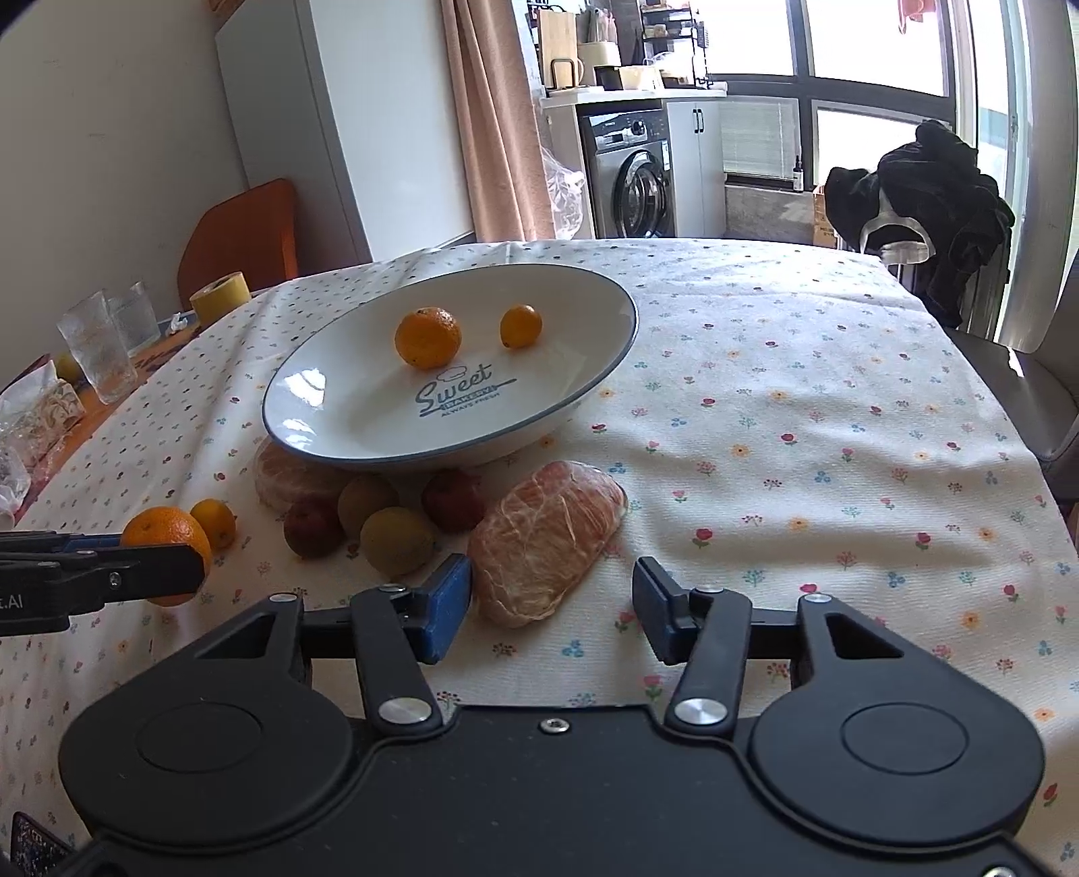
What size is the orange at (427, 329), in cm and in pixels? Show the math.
Actual size: about 3.7 cm
Edges: (427, 307), (427, 369)
Size in the image = 369 - 307 = 62 px
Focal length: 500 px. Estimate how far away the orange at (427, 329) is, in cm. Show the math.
Distance = focal length * actual size / size in the image = 500 * 3.7 / 62 = 29.8 cm
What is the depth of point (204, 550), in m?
0.164
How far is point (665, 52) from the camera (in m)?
2.064
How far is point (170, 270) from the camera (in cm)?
103.0
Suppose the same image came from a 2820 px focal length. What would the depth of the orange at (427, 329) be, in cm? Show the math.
Distance = focal length * actual size / size in the image = 2820 * 3.7 / 62 = 168.3 cm
